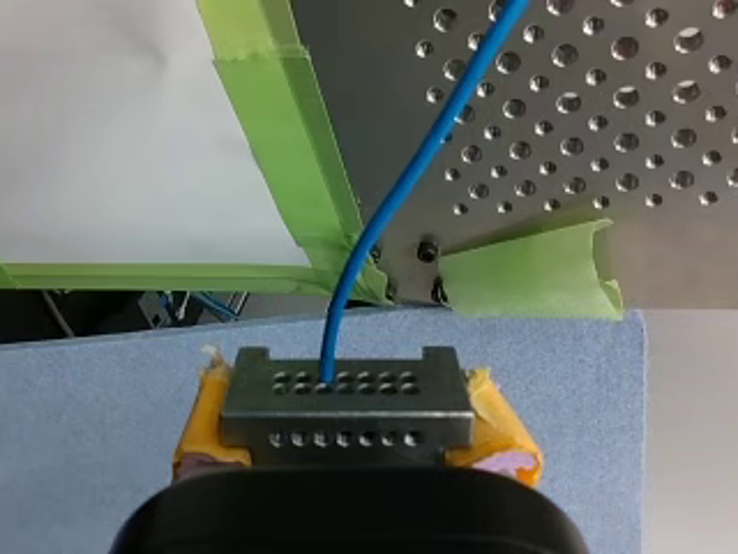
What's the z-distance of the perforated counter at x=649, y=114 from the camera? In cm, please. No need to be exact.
Roughly 27 cm from the viewpoint.

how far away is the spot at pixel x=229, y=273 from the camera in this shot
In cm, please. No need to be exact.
About 42 cm from the camera.

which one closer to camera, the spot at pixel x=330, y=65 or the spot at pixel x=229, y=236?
The spot at pixel x=330, y=65 is nearer.

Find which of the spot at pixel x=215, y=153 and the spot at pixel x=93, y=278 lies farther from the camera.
Looks like the spot at pixel x=93, y=278.

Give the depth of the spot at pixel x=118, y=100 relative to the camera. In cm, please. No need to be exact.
Roughly 33 cm from the viewpoint.

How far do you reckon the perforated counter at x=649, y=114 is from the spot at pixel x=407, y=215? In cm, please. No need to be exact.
11 cm or so.

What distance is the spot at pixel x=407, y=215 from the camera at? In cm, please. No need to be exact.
Roughly 34 cm.

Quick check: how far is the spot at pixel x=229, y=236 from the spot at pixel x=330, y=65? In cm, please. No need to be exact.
approx 13 cm

